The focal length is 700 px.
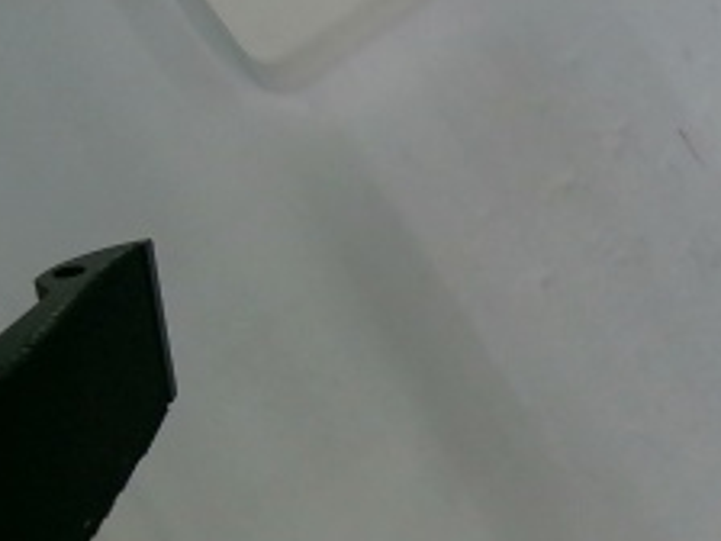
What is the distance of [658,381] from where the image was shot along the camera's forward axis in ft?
0.73

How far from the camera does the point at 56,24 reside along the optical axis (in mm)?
233

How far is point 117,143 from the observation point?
23.1 centimetres

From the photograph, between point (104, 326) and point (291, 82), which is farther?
point (291, 82)

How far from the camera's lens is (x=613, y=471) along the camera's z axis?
0.22 metres

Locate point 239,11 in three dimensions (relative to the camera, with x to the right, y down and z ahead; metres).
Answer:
(-0.034, -0.074, 0.203)

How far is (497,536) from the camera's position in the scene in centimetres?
22.2

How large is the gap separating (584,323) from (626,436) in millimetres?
39

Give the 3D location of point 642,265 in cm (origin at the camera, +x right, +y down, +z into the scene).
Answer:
(9.4, -0.2, 22.4)

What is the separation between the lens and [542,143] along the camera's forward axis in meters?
0.23

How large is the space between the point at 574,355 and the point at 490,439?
0.04 metres

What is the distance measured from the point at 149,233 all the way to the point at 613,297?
15.1cm

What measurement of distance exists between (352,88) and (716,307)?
141mm

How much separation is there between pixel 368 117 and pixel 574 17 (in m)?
0.08

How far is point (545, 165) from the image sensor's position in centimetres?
22.7

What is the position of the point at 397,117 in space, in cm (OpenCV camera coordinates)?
(1.3, -5.0, 22.9)

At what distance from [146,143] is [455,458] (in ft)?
0.47

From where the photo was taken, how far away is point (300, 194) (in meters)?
0.23

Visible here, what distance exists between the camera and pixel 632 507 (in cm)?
22.1
